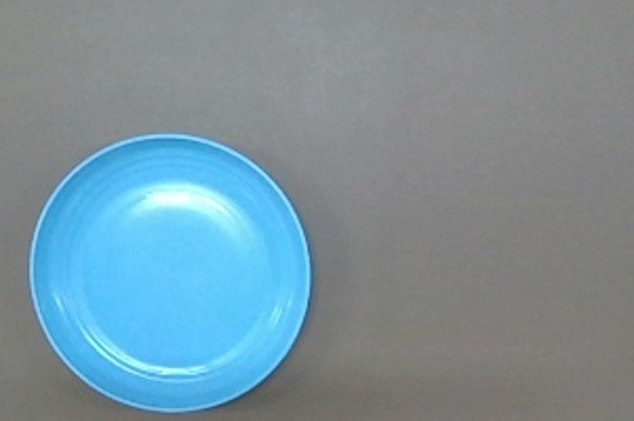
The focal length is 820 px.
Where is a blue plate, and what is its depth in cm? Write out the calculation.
Position in the image: (169, 247)
Edge pixels: (32, 273), (308, 273)
Size in the image = 308 − 32 = 276 px
Actual size ≈ 19.5 cm
Distance from the camera = focal length × actual size ÷ size in the image = 820 × 19.5 ÷ 276 = 57.9 cm
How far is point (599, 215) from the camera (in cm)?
60.3
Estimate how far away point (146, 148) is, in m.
0.570
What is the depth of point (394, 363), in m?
0.618
